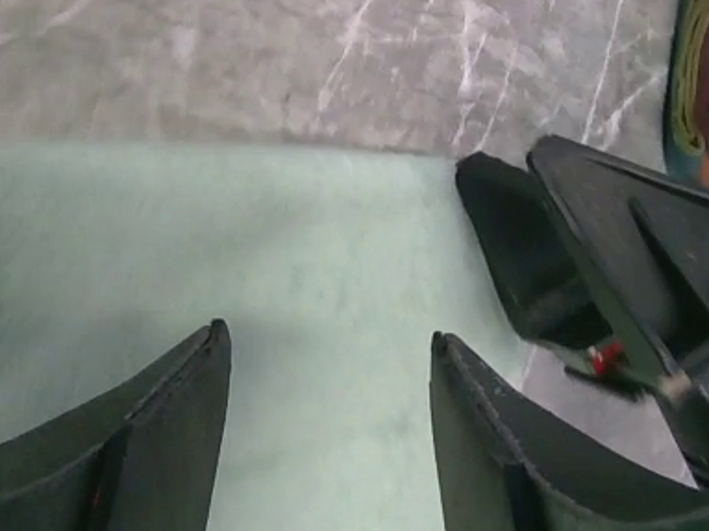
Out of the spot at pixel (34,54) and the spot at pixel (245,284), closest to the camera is the spot at pixel (34,54).
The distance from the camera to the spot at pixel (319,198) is 24 centimeters.
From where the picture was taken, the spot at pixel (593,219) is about 22 centimeters away.
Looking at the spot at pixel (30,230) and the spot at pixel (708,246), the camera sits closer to the spot at pixel (30,230).
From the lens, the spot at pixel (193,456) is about 12 centimeters away.
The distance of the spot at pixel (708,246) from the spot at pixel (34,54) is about 20 centimeters.
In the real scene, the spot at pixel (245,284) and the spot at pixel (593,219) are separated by 11 centimeters, point to point.
